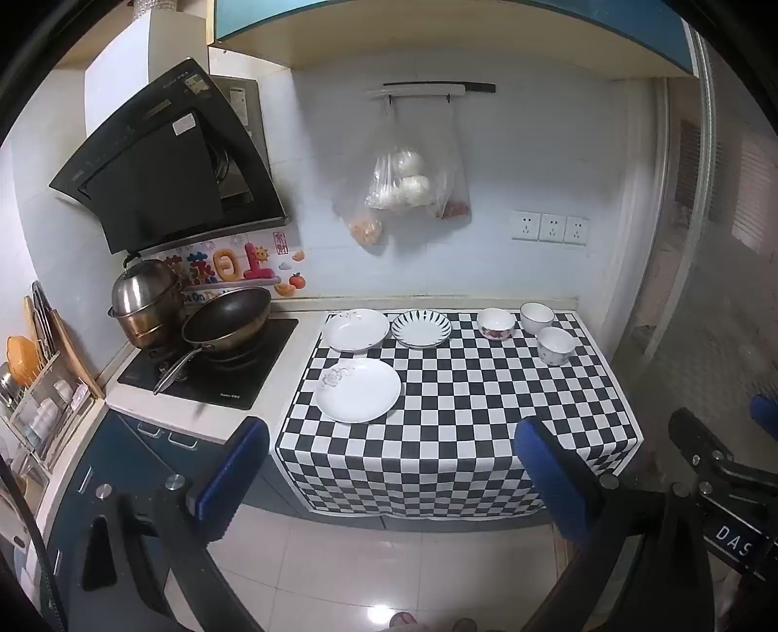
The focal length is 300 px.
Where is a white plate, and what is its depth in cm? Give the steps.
Location: (356, 329)
Endpoints: (322, 331), (388, 331)
Size in the image = 388 - 322 = 66 px
True size ≈ 21.4 cm
Distance from the camera = focal length * true size / size in the image = 300 * 21.4 / 66 = 97.3 cm
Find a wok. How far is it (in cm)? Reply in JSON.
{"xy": [227, 319], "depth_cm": 93.6}
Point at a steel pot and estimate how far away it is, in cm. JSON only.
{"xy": [144, 302], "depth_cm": 76.4}
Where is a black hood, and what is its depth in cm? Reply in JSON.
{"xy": [161, 161], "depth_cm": 53.0}
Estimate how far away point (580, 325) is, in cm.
87.5
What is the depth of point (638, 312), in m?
0.678
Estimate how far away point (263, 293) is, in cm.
91.3
